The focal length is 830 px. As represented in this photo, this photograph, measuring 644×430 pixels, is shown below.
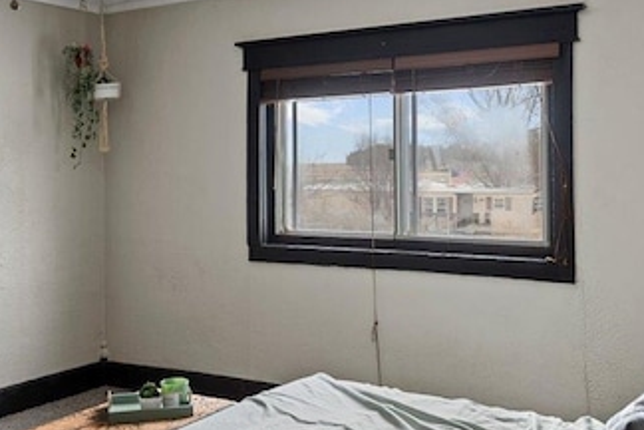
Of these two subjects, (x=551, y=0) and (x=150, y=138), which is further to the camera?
(x=150, y=138)

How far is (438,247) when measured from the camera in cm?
421

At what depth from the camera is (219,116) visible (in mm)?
4778

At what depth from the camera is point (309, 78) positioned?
14.8 feet

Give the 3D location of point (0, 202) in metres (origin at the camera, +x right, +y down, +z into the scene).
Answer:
(-1.80, -0.07, 4.57)

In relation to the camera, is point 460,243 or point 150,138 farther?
point 150,138

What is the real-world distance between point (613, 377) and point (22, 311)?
3.15 meters

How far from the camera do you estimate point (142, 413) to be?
120 inches

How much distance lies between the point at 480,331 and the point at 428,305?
0.29m

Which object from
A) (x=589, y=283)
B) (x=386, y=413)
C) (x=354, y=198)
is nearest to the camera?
(x=386, y=413)

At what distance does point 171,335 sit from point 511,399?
6.81 ft

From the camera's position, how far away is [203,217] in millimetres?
4863

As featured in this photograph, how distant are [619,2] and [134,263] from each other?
3129mm

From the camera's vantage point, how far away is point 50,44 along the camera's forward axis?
16.0 feet

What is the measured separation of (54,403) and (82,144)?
5.13 ft

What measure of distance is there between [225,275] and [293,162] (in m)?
0.76

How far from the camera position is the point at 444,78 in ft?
13.4

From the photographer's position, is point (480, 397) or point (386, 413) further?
point (480, 397)

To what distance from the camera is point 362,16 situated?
14.1 feet

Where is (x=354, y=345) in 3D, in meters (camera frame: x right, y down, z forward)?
(0.17, 0.68, 4.40)

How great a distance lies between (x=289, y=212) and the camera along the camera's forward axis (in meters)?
4.76

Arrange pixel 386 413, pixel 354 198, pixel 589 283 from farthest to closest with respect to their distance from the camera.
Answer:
pixel 354 198 > pixel 589 283 > pixel 386 413

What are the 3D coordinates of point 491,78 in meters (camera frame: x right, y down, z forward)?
(0.81, -0.65, 3.98)
